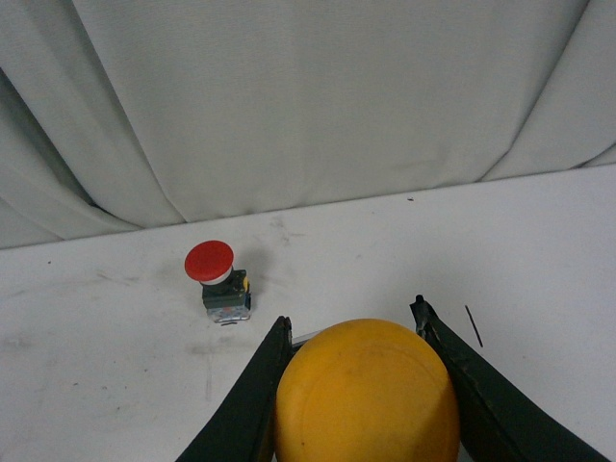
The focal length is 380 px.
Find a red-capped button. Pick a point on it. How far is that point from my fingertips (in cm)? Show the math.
Where the fingertips would meet: pixel (338, 321), depth ≈ 10.0 cm
Red-capped button: pixel (208, 262), depth ≈ 29.4 cm
Ahead = object depth - fingertip depth = 29.4 - 10.0 = 19.4 cm
Right of the fingertips ≈ -8.5 cm
Down from the fingertips ≈ -0.2 cm
Straight-line distance = sqrt(ahead^2 + right^2 + down^2) = sqrt(19.4^2 + (-8.5)^2 + (-0.2)^2) = 21.2 cm
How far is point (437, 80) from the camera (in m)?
0.30
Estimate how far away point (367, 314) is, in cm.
33.4
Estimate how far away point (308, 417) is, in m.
0.07
